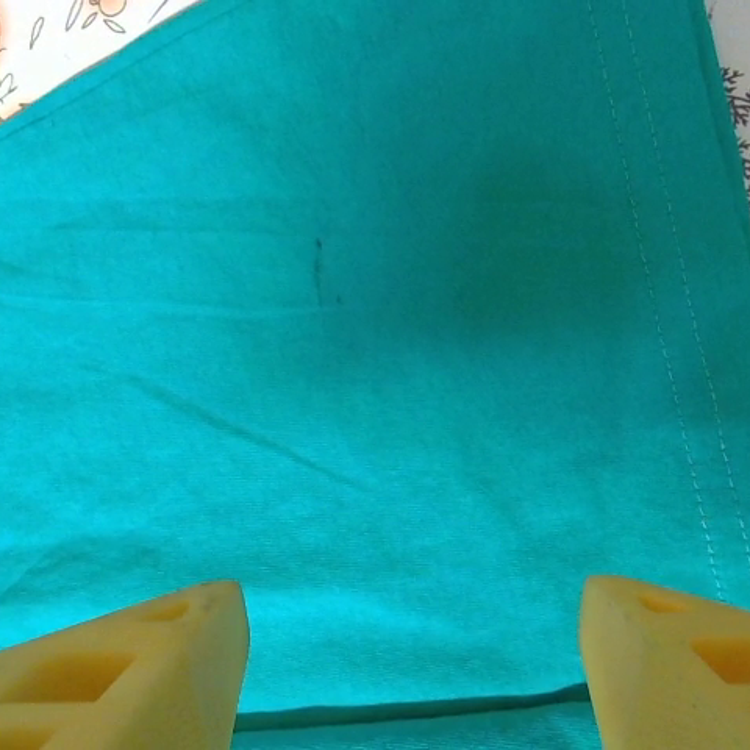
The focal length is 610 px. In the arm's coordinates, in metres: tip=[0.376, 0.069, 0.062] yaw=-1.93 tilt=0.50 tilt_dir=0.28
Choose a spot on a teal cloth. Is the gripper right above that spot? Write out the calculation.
Teal cloth: pixel (355, 308)
Where the gripper would land: (476, 521)
Gap right in the picture: about -0.027 m
Gap up in the picture: about 0.049 m
Picture right, in the arm's axes = (cos(yaw), sin(yaw)) = (cos(-1.93), sin(-1.93)) = (-0.352, -0.936)
Picture up, in the arm's axes = (-sin(yaw), cos(yaw)) = (0.936, -0.352)
Move = gap right * picture right + gap up * picture up = -0.027 * (-0.352, -0.936) + 0.049 * (0.936, -0.352) = (0.055, 0.008) m
Goal = tip + move = (0.376, 0.069) + (0.055, 0.008) = (0.431, 0.077) m
Distance to move = sqrt(0.055^2 + 0.008^2) = 0.056 m
Lined up (within 0.02 m)? 0.056 >= 0.02, so no
